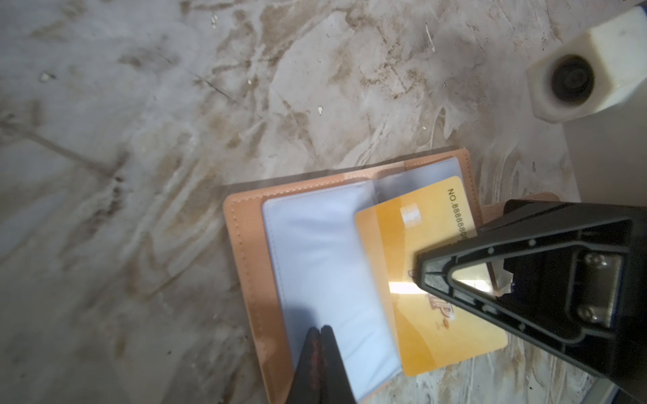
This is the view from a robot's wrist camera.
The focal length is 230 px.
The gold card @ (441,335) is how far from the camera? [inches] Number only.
4.5
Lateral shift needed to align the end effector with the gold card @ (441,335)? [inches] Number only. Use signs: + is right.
2.4
